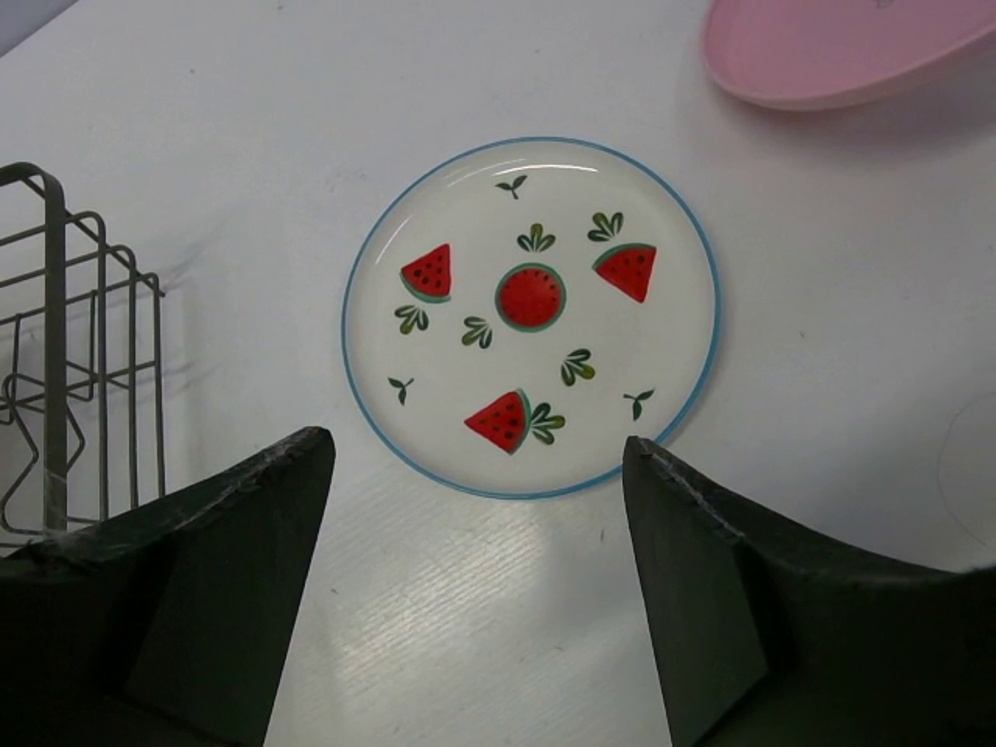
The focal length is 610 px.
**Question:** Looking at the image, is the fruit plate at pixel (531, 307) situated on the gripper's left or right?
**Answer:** right

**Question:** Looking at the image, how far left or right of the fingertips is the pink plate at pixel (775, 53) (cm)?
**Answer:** 17 right

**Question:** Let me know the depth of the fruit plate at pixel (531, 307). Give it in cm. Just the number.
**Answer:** 34

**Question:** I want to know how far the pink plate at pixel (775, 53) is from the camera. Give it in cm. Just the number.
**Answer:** 35

